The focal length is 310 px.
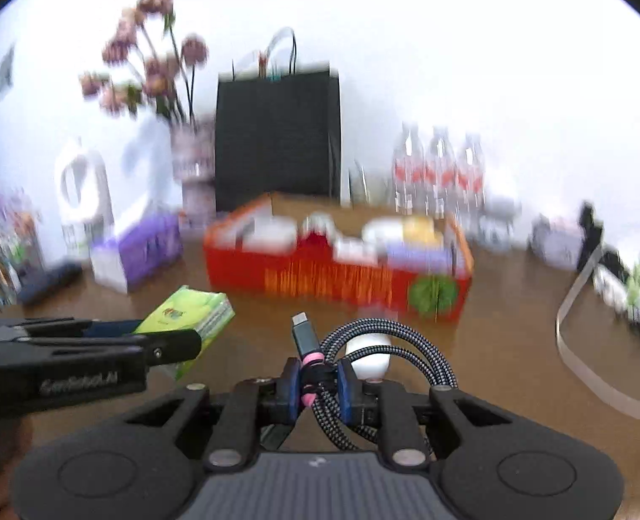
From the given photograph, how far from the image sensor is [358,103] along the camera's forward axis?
59.4 centimetres

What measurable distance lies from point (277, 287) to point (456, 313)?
21.1 centimetres

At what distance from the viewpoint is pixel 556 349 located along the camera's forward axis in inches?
10.99

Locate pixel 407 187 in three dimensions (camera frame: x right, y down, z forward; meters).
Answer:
(0.170, -0.143, 0.586)

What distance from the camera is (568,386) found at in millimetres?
226

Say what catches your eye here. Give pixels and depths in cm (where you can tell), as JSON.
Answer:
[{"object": "red container", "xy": [338, 274], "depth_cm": 34.0}, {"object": "coiled braided cable", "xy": [385, 346]}]

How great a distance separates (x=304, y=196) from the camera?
1.940ft

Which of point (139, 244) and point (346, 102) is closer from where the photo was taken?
point (139, 244)

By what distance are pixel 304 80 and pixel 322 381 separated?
54.3 cm

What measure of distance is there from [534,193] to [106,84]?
3.289 ft

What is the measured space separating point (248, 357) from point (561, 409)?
309mm

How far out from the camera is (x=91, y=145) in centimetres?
85.3

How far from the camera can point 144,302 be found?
0.37 metres

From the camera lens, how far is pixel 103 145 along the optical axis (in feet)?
2.74

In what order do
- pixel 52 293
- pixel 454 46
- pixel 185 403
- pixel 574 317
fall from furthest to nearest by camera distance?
pixel 454 46, pixel 52 293, pixel 574 317, pixel 185 403

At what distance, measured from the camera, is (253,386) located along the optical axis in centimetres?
8.8

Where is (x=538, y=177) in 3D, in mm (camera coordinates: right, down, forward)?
(456, -187, 527)

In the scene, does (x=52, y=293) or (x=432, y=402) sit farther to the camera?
(x=52, y=293)
